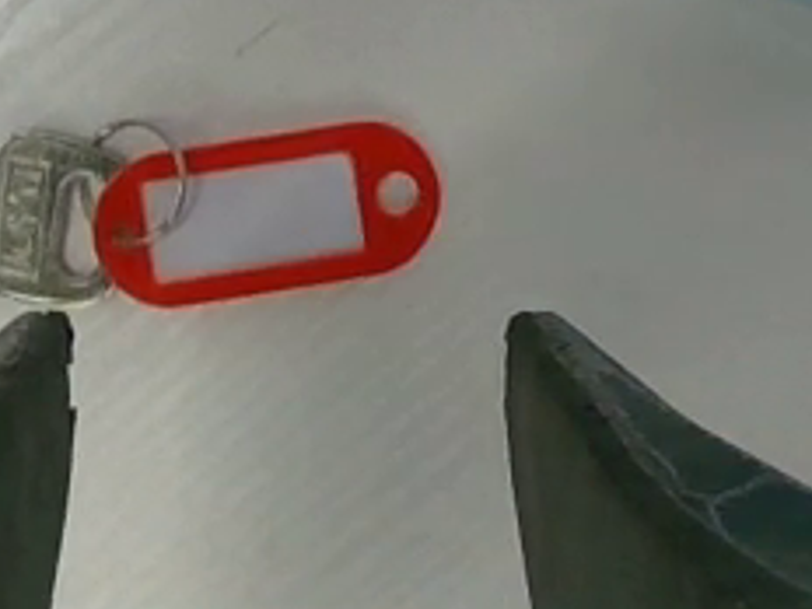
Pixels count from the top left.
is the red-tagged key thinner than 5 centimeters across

yep

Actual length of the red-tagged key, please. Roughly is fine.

around 5 centimeters

